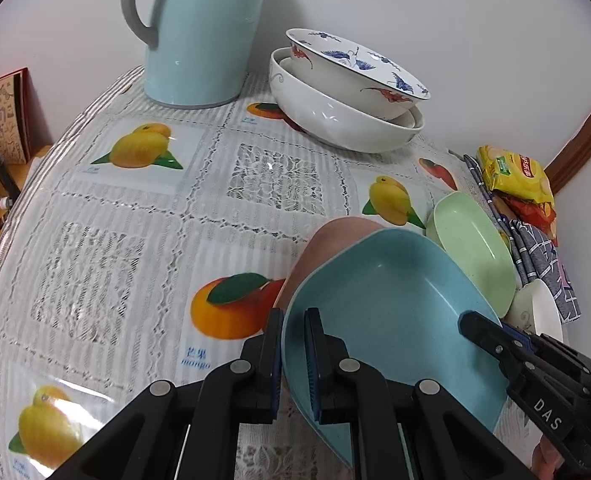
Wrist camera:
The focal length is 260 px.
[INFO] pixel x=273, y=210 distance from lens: 20 cm
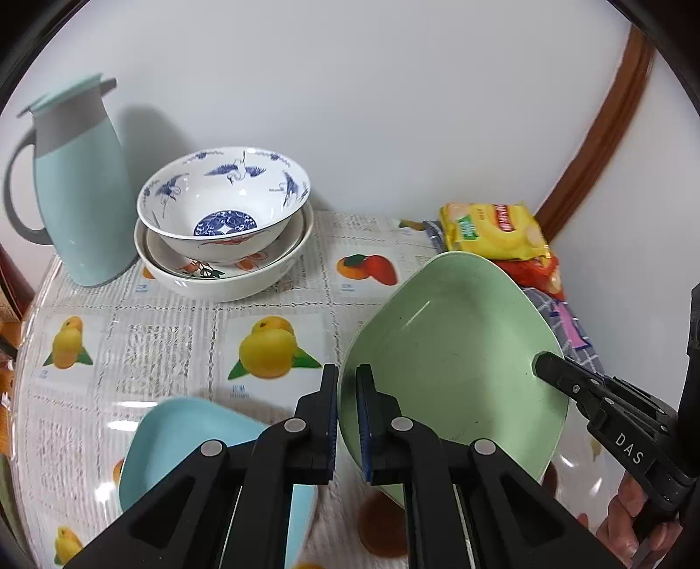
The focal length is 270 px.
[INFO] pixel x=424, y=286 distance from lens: 15 cm
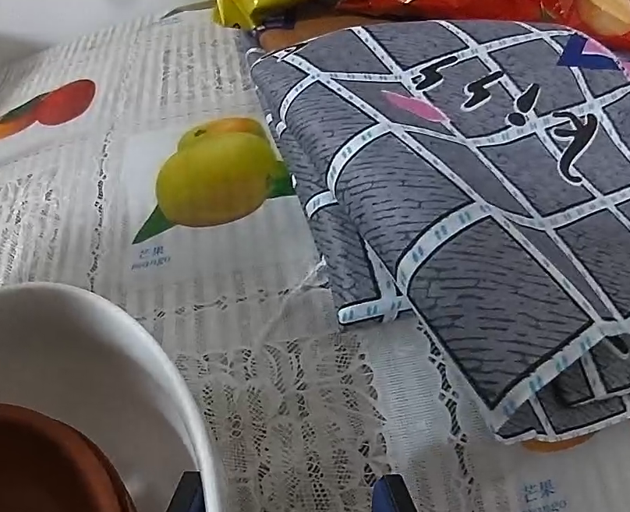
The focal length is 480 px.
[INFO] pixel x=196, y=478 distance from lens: 9 cm
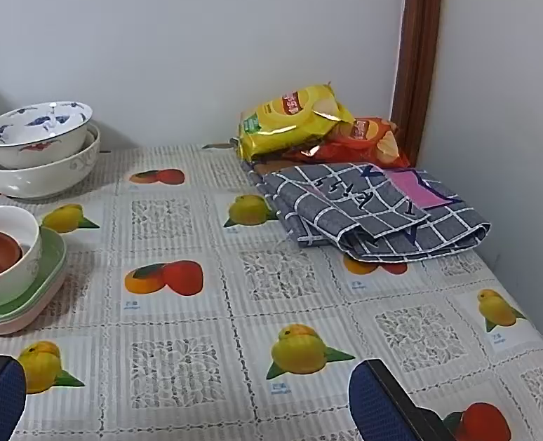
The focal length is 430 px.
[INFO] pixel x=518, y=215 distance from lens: 60 cm
